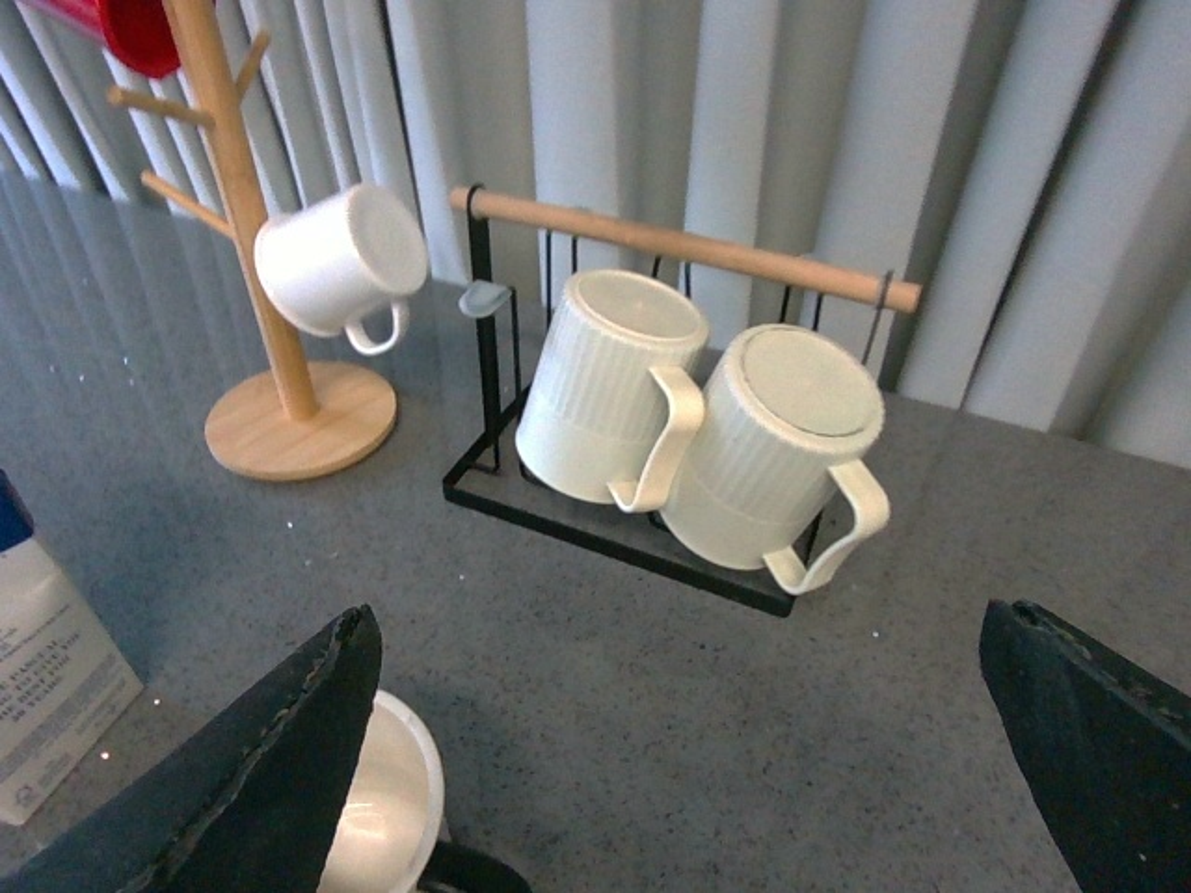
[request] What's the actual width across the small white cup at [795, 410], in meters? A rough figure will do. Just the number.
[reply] 0.08
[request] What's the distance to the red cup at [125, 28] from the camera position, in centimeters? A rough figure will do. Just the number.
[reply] 38
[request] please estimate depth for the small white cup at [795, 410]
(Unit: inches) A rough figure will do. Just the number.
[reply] 12
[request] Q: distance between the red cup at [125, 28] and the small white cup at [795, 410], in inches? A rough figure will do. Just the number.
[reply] 15
